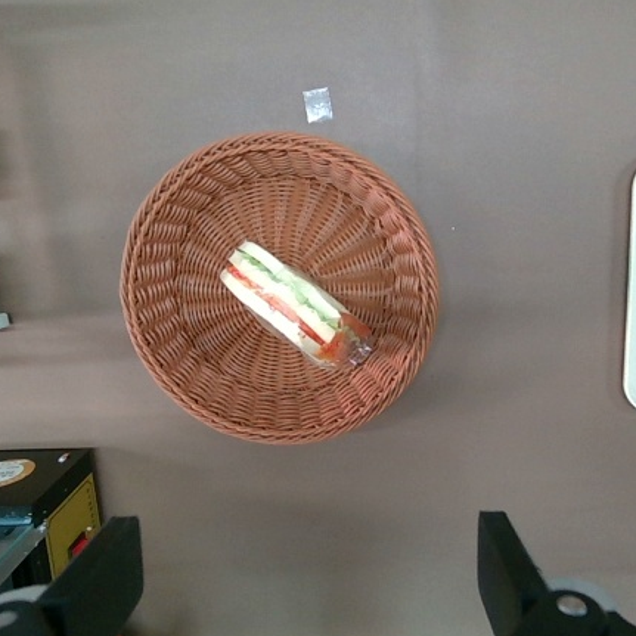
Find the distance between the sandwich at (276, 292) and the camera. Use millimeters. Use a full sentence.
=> The estimated depth of the sandwich at (276, 292) from the camera is 505 millimeters.
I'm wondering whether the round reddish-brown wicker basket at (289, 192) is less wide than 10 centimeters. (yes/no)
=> No
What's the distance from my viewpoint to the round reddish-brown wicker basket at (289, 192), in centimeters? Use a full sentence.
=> Along the camera's viewing axis, the round reddish-brown wicker basket at (289, 192) is 55.6 centimeters out.
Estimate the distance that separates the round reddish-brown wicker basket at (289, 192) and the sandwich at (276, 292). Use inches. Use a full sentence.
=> Measured point to point, the round reddish-brown wicker basket at (289, 192) and the sandwich at (276, 292) are 4.4 inches apart.
